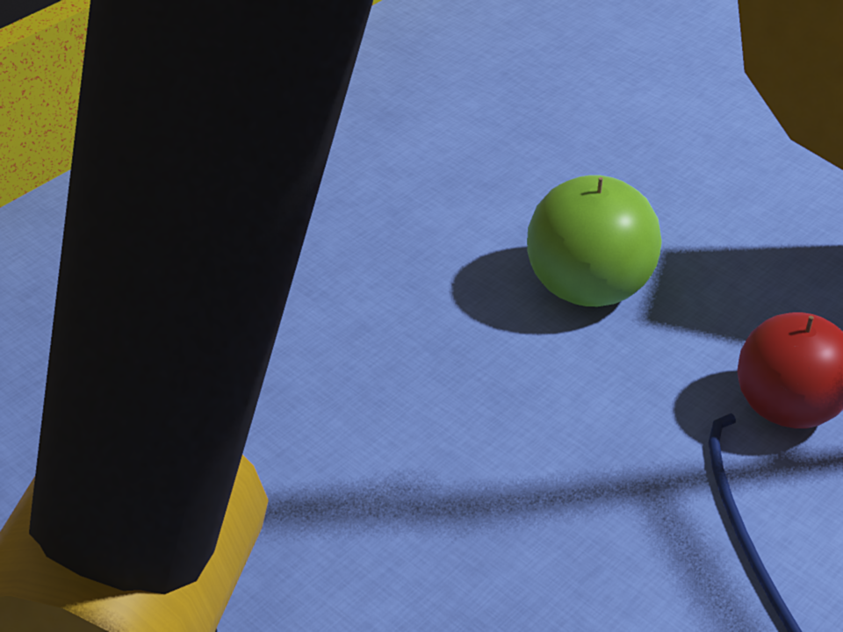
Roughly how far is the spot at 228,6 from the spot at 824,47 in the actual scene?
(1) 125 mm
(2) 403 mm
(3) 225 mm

1

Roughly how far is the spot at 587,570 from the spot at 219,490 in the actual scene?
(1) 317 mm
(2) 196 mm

1

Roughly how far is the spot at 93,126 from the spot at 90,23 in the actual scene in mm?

27 mm

